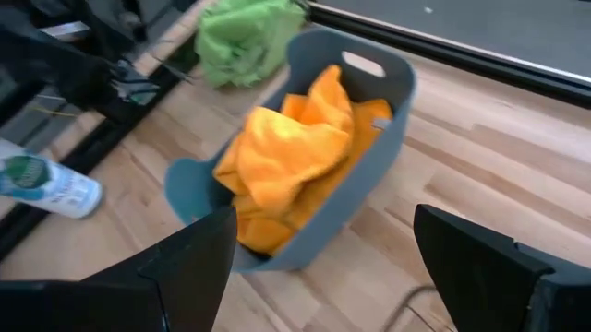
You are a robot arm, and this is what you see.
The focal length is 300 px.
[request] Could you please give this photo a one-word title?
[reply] Workbench
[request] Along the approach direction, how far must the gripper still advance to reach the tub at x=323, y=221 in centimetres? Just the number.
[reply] 15.8
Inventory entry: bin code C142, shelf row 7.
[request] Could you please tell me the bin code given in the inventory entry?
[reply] Bin code C142
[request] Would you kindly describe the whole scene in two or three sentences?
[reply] A grey-blue open container holding a crumpled orange cloth sits on a light wooden surface. A bunched green item lies behind it, and a white bottle-like object with blue and green markings is at the left. Dark gripper fingers reach in from the bottom of the view.
